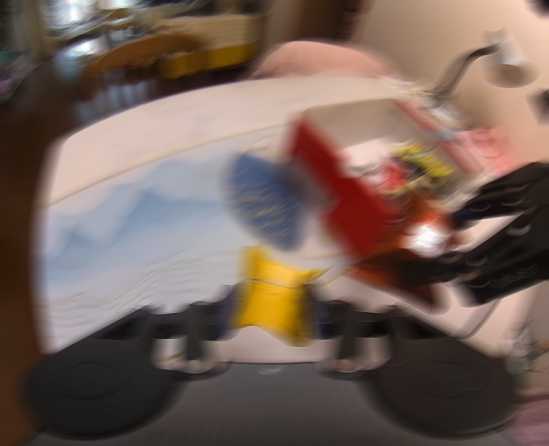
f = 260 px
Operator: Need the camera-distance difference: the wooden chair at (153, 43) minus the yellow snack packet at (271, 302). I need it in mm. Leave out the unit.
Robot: 497
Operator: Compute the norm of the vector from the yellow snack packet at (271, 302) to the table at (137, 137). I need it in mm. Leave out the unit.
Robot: 411
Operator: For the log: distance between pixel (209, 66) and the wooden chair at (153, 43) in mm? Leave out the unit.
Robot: 1191
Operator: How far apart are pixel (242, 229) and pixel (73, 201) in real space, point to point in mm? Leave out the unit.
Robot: 277
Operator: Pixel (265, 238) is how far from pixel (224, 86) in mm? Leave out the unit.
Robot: 393
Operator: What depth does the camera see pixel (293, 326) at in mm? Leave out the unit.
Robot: 140
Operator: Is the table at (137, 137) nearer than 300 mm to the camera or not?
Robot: no
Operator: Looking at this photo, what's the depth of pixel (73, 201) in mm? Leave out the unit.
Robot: 316
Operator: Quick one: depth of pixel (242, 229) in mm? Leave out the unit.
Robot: 340
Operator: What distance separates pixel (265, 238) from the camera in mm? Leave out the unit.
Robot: 338
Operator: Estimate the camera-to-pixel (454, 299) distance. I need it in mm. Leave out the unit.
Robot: 332
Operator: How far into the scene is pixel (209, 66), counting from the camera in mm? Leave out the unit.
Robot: 1651
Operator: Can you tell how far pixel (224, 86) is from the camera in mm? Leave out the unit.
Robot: 517
